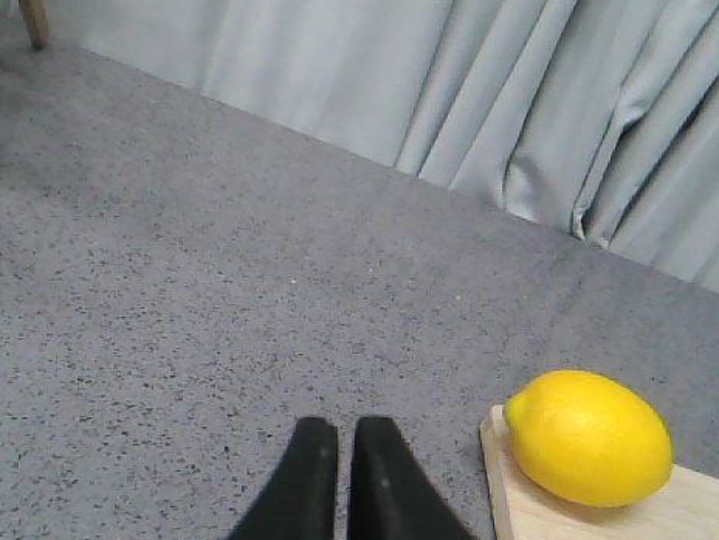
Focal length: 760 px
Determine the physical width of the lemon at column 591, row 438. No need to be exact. 8 cm.
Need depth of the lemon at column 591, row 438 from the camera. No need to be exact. 37 cm.
